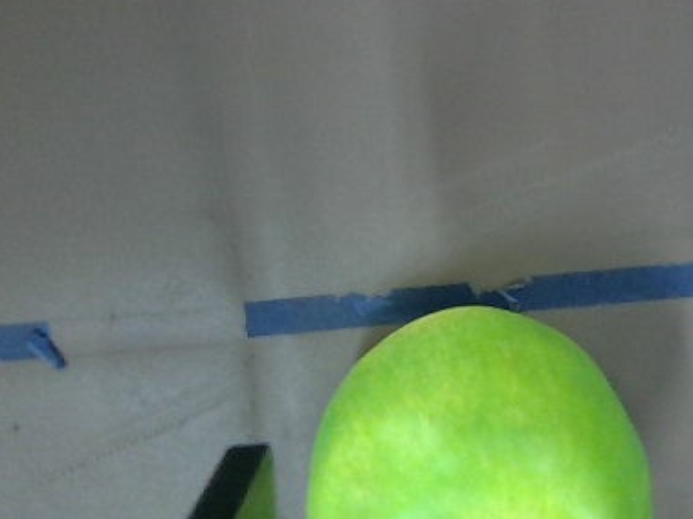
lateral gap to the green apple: left 0.9 centimeters
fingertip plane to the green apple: 0.8 centimeters
